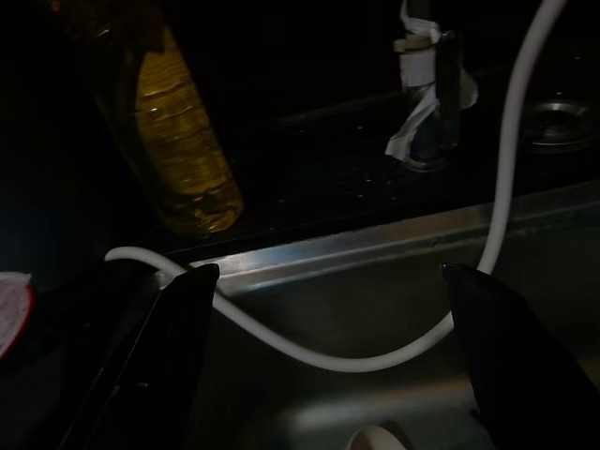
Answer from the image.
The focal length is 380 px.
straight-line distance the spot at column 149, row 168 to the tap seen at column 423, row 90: 9.2 inches
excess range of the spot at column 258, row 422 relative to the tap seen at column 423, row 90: 4.1 inches
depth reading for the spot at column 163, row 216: 13.7 inches
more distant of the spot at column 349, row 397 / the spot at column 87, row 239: The spot at column 349, row 397
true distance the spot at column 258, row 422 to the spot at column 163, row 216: 9.0 inches
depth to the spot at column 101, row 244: 13.2 inches
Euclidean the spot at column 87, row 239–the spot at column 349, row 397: 11.5 inches
